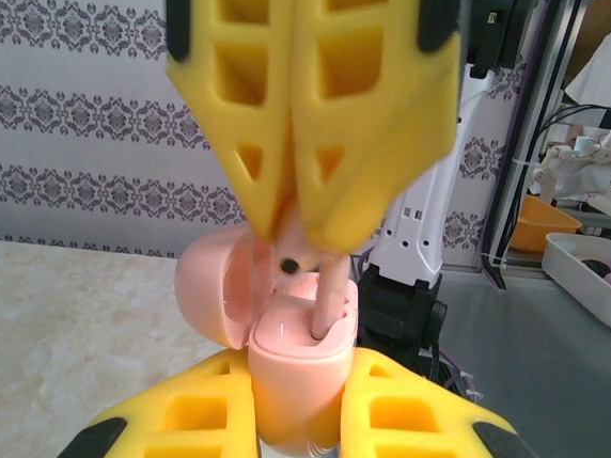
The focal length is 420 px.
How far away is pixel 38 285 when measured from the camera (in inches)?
22.53

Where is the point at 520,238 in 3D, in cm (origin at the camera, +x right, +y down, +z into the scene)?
(43.5, 1.9, 85.6)

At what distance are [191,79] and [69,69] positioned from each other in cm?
70.4

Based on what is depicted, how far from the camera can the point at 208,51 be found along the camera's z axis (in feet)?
0.238

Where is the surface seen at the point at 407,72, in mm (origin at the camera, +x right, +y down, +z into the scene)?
(15, -23, 62)

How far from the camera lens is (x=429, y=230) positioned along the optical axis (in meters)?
0.375

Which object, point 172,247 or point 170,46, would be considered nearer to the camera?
point 170,46

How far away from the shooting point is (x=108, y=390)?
42.2cm

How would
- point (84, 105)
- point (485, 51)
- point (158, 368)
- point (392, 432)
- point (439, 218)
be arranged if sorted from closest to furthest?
point (392, 432), point (485, 51), point (439, 218), point (158, 368), point (84, 105)

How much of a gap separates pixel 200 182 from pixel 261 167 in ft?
2.202

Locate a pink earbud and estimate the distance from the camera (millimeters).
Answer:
[326, 304], 80 millimeters

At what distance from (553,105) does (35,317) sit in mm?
784

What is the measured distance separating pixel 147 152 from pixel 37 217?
0.245 metres

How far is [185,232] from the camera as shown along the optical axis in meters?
0.752

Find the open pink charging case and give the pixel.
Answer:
(282, 348)

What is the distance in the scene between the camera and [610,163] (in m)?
1.127

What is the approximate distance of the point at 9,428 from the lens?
0.368m

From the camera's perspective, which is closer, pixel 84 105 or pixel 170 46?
pixel 170 46

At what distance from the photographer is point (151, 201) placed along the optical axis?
0.730 m
